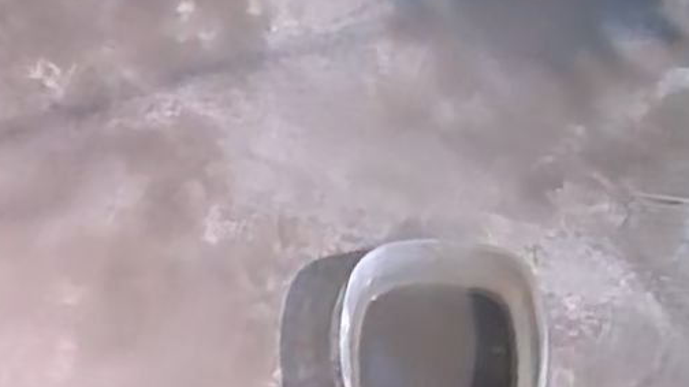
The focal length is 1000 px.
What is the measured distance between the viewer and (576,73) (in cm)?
93.7

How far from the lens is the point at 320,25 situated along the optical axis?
0.97 meters

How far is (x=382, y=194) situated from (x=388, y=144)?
0.05 metres

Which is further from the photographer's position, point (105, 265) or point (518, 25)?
point (518, 25)

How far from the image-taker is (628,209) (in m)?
0.89

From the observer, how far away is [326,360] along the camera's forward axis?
0.82 m

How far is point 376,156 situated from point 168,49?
0.757ft

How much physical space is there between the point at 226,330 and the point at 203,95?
232 millimetres

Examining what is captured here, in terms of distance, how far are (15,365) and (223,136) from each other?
266mm

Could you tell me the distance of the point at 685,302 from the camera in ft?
2.80

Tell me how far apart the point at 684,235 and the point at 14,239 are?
58.7 cm

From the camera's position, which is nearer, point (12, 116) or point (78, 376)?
point (78, 376)

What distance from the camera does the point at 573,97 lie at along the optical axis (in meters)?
0.93

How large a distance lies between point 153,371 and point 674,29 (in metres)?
0.58

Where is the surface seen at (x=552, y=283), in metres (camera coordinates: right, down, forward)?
(0.179, 0.078, 0.862)

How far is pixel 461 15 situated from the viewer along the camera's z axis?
971 millimetres

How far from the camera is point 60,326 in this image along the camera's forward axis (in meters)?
0.86

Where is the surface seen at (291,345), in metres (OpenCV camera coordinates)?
(-0.044, 0.127, 0.844)

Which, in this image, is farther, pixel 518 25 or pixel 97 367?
pixel 518 25

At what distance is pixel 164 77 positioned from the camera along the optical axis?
0.96 meters

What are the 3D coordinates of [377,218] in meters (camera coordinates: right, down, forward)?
(0.030, 0.022, 0.897)
